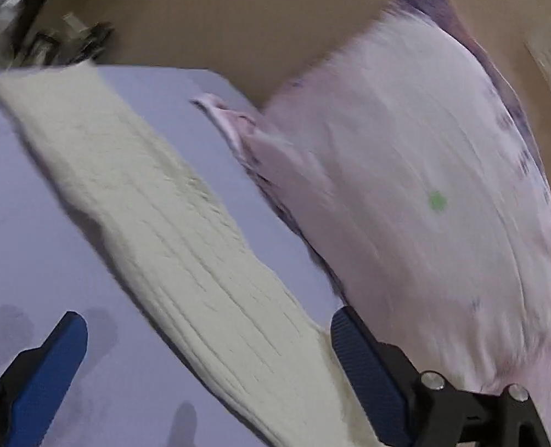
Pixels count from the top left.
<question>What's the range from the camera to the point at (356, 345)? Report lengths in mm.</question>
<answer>96 mm</answer>
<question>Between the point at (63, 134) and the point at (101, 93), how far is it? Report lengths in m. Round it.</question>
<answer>0.06 m</answer>
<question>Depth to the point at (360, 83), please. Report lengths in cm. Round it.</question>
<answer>32 cm</answer>
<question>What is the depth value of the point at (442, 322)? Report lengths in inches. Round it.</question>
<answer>13 in</answer>
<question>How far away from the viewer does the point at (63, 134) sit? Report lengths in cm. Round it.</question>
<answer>17 cm</answer>
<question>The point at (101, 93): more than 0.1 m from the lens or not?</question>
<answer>yep</answer>
